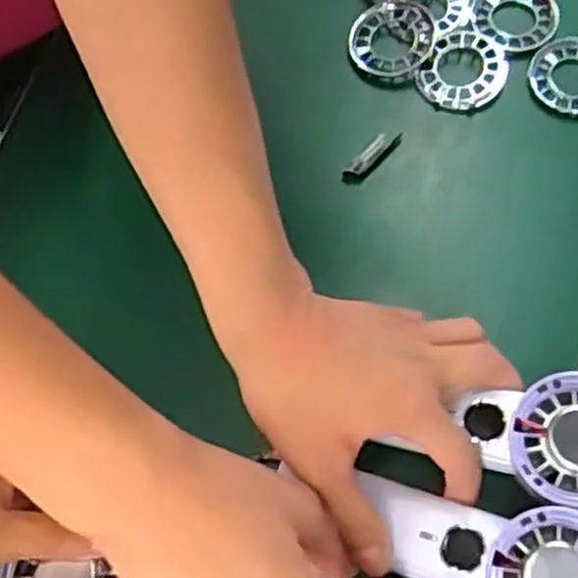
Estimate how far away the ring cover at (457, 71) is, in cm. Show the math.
Edges: (484, 35), (437, 109)
Physical span ≈ 6.0 cm
Span in pixels = √((484 - 437)² + (109 - 35)²) = 88 px
Focal length ≈ 770 px
Depth = focal length × physical span / span in pixels = 770 × 6.0 / 88 = 52.5 cm
